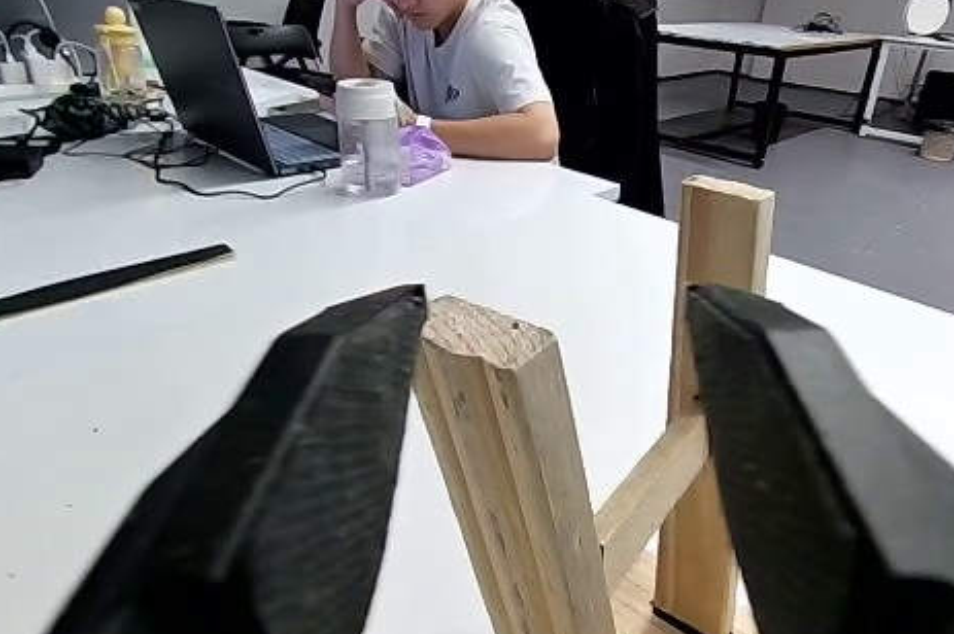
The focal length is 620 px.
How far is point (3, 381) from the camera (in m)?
0.484
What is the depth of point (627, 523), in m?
0.205
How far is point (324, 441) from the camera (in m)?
0.066
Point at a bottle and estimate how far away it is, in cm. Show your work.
Position in the image: (363, 101)
Edge pixels: (364, 80), (374, 195)
Size in the image = √((374 - 364)² + (195 - 80)²) = 115 px
True size ≈ 15.3 cm
Distance = focal length · true size / size in the image = 620 · 15.3 / 115 = 82.5 cm
